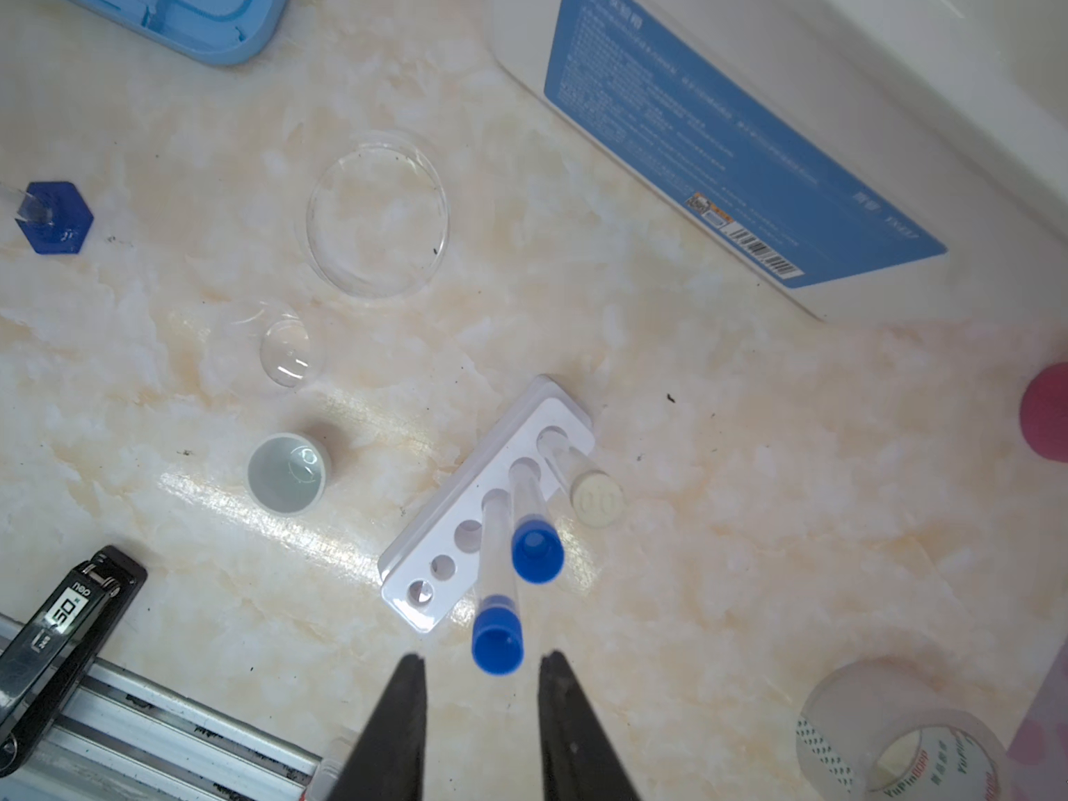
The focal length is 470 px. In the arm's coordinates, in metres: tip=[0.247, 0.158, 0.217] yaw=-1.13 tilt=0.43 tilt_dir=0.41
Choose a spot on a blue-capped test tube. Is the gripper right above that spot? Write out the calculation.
Blue-capped test tube: pixel (535, 541)
Spot straight below the gripper: (470, 502)
Gap right in the image ≈ 0.018 m
Gap up in the image ≈ 0.013 m, ignoring height (the point only appears below the landing spot because of the viewpoint)
Image right, in the arm's axes = (cos(yaw), sin(yaw)) = (cos(-1.13), sin(-1.13)) = (0.427, -0.904)
Image up, in the arm's axes = (-sin(yaw), cos(yaw)) = (0.904, 0.427)
Move = gap right × image right + gap up × image up = 0.018 × (0.427, -0.904) + 0.013 × (0.904, 0.427) = (0.019, -0.011) m
Target = tip + move = (0.247, 0.158) + (0.019, -0.011) = (0.266, 0.147) m
Length of the move = √(0.019² + (-0.011)²) = 0.022 m
Lined up (within 0.02 m)? 0.022 ≥ 0.02, so no
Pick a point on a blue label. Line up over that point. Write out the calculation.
Blue label: pixel (674, 119)
Spot straight below the gripper: (470, 502)
Gap right in the image ≈ 0.094 m
Gap up in the image ≈ 0.171 m
Image right, in the arm's axes = (cos(yaw), sin(yaw)) = (cos(-1.13), sin(-1.13)) = (0.427, -0.904)
Image up, in the arm's axes = (-sin(yaw), cos(yaw)) = (0.904, 0.427)
Move = gap right × image right + gap up × image up = 0.094 × (0.427, -0.904) + 0.171 × (0.904, 0.427) = (0.195, -0.012) m
Target = tip + move = (0.247, 0.158) + (0.195, -0.012) = (0.442, 0.146) m
Length of the move = √(0.195² + (-0.012)²) = 0.195 m
Lined up already (within 0.02 m)? 0.195 ≥ 0.02, so no
